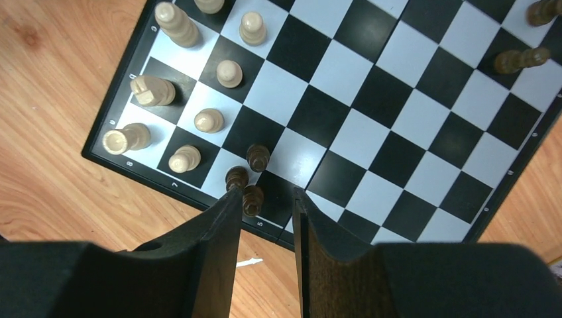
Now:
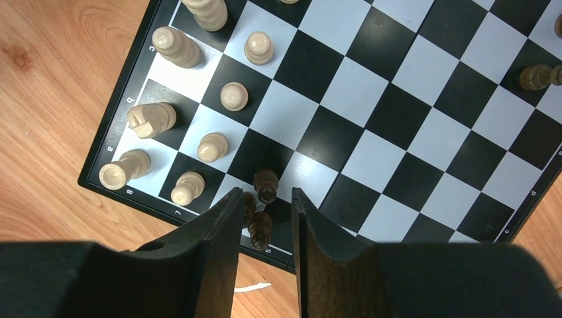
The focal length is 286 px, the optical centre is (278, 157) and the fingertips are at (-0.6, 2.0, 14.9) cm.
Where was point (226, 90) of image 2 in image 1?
[221, 64]
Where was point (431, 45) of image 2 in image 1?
[412, 30]
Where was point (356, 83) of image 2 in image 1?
[343, 64]
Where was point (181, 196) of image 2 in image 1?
[179, 163]
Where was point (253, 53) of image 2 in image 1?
[247, 32]
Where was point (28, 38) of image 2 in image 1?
[38, 18]
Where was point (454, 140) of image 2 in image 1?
[435, 120]
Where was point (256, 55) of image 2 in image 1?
[250, 34]
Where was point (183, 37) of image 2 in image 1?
[183, 14]
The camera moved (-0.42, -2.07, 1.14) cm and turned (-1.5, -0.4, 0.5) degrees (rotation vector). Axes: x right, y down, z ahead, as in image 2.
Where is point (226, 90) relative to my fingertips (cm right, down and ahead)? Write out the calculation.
In image 1: (221, 64)
Lens distortion: small
Corrected for the turn = (221, 64) rotated by (1.5, 0.4, -0.5) degrees = (222, 56)
Parallax in y = 56 - 90 = -34 px
Pixels from centre = 56 - 157 = -101 px
Depth = (focal length · move down - pixels from centre · move ahead) / parallax = (286 · (-2.07) - (-101) · 1.14) / (-34) = (-592.02 - (-115.14)) / (-34) = -476.88 / (-34) = 14.0 cm
Right of the camera = (x - centre x) · depth / focal length = (226 - 278) · 14.0 / 286 = -2.5 cm
Down from the camera = (y - centre y) · depth / focal length = (90 - 157) · 14.0 / 286 = -3.3 cm
From the fingertips = (right, down, depth) - fingertips = (-2.5, -3.3, 14.0) - (-0.6, 2.0, 14.9) = (-1.9, -5.3, -0.9) cm
Between the fingers? no
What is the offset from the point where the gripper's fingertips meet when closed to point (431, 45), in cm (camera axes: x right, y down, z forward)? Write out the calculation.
In image 1: (412, 30)
Lens distortion: small
Corrected for the turn = (412, 30) rotated by (1.5, 0.4, -0.5) degrees = (415, 19)
Parallax in y = 19 - 45 = -26 px
Pixels from centre = 19 - 157 = -138 px
Depth = (focal length · move down - pixels from centre · move ahead) / parallax = (286 · (-2.07) - (-138) · 1.14) / (-26) = (-592.02 - (-157.32)) / (-26) = -434.7 / (-26) = 16.7 cm
Right of the camera ≈ 9.1 cm
Down from the camera ≈ -6.6 cm
From the fingertips = (right, down, depth) - fingertips = (9.1, -6.6, 16.7) - (-0.6, 2.0, 14.9) = (9.7, -8.6, 1.8) cm
Between the fingers? no
